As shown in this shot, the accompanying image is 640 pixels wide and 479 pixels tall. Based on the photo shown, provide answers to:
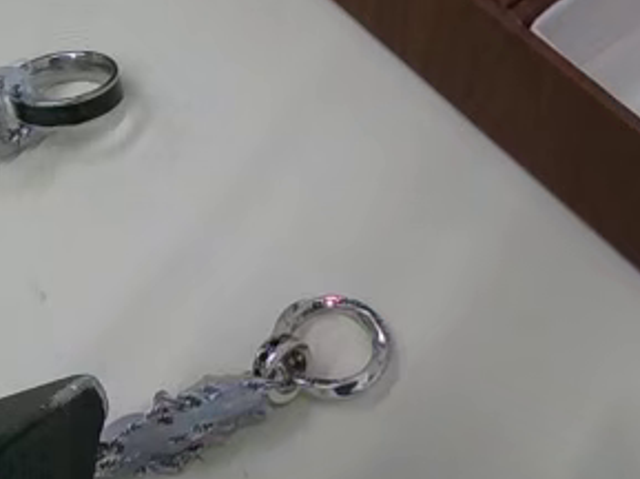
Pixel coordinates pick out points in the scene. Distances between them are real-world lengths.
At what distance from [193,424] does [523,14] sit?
3.41 inches

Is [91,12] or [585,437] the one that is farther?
[91,12]

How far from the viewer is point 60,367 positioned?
0.147m

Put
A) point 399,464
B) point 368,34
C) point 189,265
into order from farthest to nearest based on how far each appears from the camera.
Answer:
point 368,34 > point 189,265 > point 399,464

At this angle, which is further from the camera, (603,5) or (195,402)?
(603,5)

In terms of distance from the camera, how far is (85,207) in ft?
0.538

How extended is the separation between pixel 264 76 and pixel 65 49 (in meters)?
0.043

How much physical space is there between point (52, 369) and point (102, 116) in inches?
2.13

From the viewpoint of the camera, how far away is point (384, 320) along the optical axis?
150 millimetres

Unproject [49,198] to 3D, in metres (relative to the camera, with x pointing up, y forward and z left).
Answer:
(0.007, 0.165, 0.051)

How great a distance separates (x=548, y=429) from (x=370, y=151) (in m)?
0.063

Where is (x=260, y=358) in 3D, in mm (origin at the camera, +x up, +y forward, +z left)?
(-20, 139, 10)

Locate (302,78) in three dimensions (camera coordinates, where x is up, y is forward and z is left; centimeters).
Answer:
(3.2, 17.9, 0.4)

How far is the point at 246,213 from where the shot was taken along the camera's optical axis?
16.2 centimetres

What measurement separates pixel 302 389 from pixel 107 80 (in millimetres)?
75

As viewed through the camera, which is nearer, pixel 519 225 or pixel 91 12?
pixel 519 225

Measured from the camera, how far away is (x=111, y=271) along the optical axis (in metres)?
0.157

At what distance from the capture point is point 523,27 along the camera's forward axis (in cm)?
14.7

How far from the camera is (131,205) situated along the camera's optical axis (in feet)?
0.538

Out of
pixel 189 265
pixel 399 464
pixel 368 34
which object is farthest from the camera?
pixel 368 34

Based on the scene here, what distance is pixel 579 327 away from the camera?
0.485 feet

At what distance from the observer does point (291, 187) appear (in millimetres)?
165
